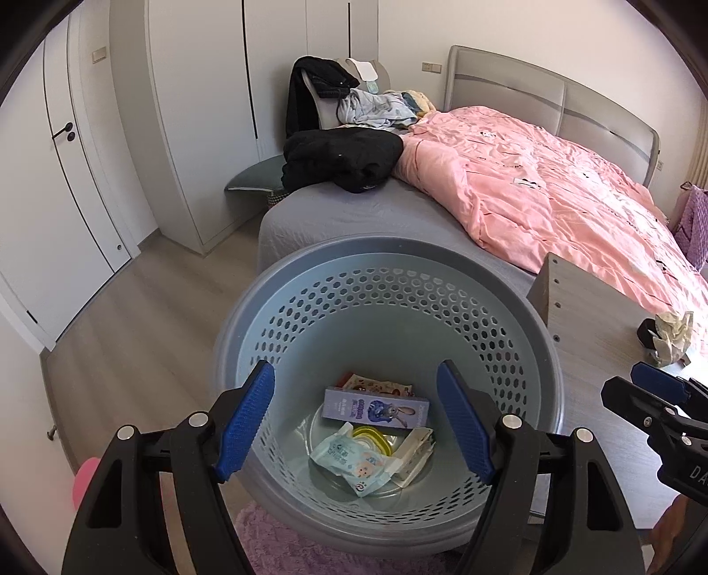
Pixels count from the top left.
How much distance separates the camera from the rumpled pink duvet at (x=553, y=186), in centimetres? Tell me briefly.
It's roughly 69.4 cm from the lens.

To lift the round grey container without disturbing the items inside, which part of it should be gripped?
Its rim, keeping it upright

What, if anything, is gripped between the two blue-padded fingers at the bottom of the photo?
Nothing, they are open

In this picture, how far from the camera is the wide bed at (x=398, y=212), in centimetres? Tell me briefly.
Roughly 58.9 cm from the viewpoint.

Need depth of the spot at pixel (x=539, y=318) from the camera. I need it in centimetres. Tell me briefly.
I'd say 19.8 cm.

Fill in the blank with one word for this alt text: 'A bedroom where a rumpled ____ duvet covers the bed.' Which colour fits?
Pink

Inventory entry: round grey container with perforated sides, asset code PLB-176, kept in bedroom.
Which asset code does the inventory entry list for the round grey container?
The asset code listed for the container is PLB-176.

